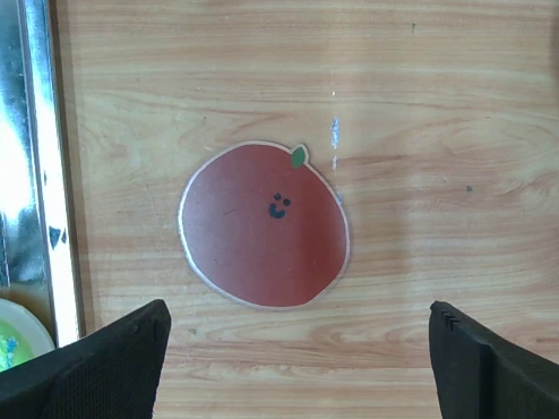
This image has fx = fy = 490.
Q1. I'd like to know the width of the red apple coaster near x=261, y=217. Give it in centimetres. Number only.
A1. 8.1

